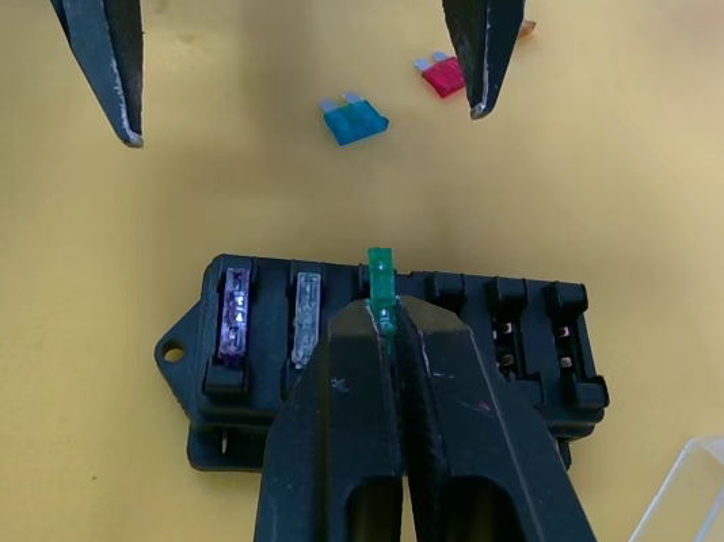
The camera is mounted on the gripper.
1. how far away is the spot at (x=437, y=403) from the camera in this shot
2.6 in
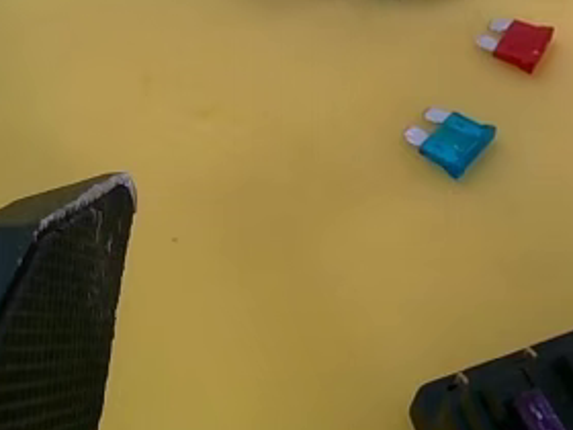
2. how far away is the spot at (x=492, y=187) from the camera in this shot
8.5 in
